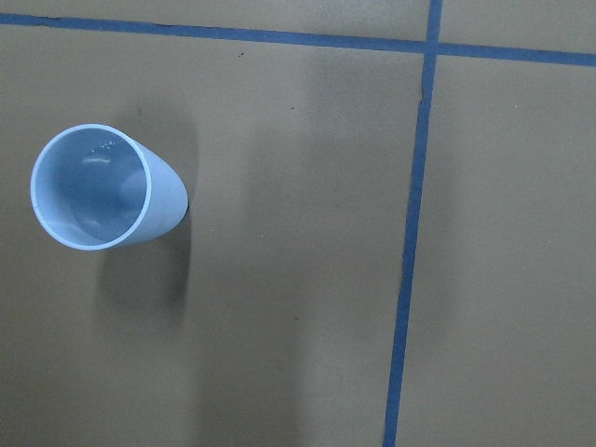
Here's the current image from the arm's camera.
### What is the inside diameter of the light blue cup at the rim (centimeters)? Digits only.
7.5

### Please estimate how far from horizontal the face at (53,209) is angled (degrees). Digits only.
85

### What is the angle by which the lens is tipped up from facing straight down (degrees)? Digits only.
5

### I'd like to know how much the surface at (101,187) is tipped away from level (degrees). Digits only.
69

